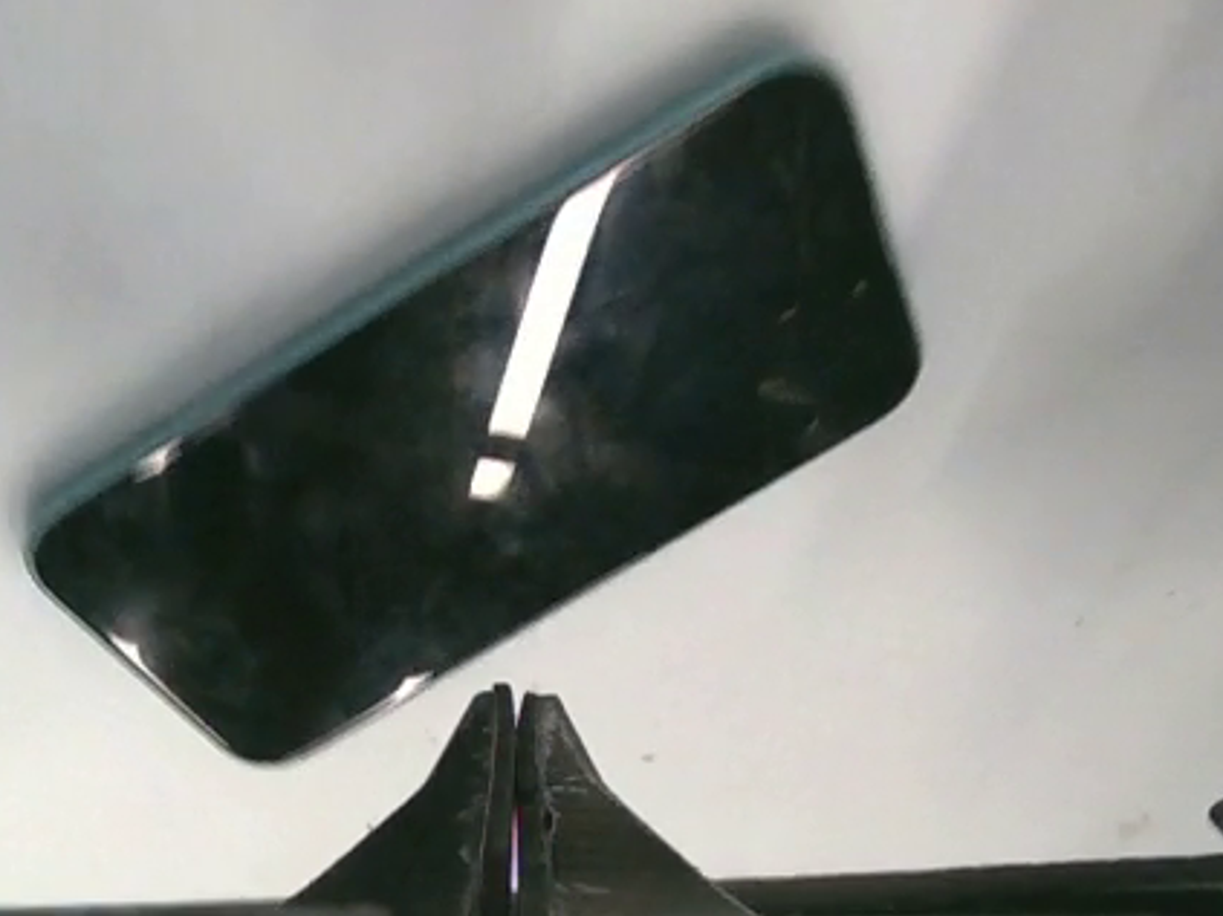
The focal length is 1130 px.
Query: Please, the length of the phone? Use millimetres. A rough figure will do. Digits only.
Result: 146
